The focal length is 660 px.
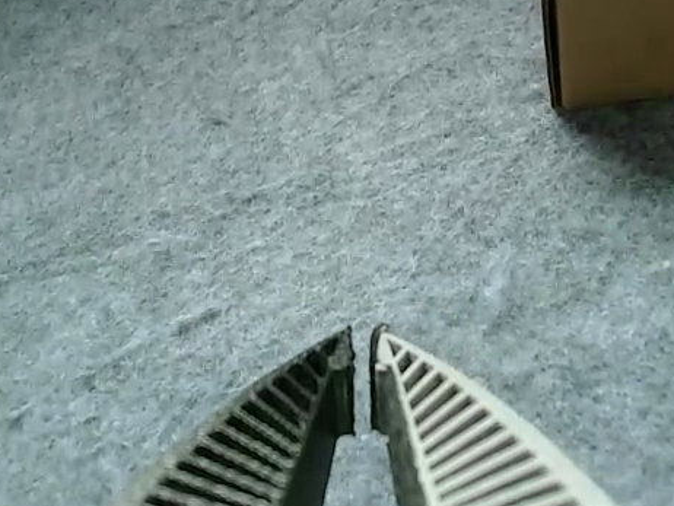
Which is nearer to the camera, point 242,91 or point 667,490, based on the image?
point 667,490

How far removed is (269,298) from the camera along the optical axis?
19.9 cm

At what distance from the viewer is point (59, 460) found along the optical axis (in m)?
0.202

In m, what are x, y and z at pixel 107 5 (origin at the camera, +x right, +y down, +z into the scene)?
(-0.096, -0.104, 0.283)

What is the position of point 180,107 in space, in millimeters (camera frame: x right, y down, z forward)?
(-57, -53, 244)

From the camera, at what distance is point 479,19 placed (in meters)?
0.213

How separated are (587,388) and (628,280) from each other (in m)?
0.030

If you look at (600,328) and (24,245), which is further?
(24,245)

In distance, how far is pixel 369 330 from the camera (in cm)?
18.3

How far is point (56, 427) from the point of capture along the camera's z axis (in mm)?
207

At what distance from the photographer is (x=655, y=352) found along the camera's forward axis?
0.155 m

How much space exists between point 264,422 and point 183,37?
0.194 meters

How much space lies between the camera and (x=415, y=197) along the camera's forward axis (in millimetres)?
195

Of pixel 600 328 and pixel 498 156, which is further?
pixel 498 156

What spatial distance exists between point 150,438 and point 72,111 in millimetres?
137

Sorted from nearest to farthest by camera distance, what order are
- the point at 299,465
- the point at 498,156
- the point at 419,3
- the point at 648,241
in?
the point at 299,465, the point at 648,241, the point at 498,156, the point at 419,3

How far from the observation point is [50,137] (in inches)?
10.30

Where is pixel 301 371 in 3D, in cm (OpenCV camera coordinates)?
(-0.6, 2.1, 11.9)

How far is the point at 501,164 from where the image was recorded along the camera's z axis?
189 mm

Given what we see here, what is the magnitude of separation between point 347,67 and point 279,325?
0.092 m

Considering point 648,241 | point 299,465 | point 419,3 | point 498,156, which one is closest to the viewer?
point 299,465

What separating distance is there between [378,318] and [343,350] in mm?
62

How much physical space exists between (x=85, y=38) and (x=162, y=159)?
3.20 inches
